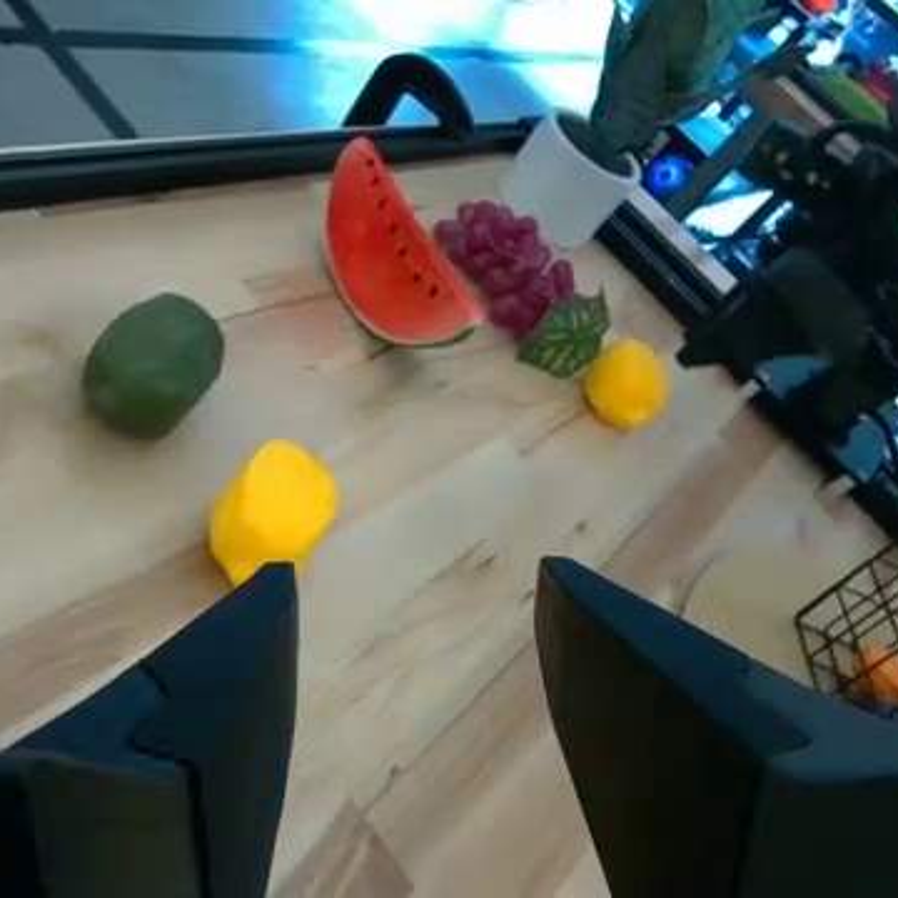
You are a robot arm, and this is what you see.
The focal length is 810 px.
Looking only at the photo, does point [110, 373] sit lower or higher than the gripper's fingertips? higher
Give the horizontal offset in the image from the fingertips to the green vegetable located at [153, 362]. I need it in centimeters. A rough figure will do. left 9
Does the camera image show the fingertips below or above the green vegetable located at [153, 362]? below
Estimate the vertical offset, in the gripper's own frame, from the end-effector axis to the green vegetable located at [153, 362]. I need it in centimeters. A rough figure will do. down 2
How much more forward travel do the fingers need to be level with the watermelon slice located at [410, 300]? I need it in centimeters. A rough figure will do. 36
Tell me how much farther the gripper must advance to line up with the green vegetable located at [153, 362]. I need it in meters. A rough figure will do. 0.23
